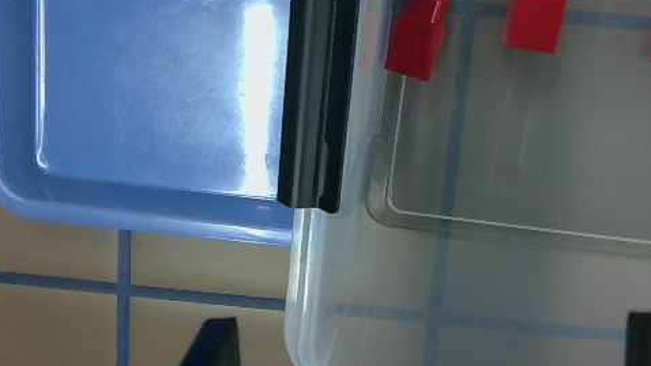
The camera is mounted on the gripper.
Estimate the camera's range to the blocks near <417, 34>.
40.5 cm

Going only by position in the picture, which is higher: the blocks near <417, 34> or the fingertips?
the blocks near <417, 34>

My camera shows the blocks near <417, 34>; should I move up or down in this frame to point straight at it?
up

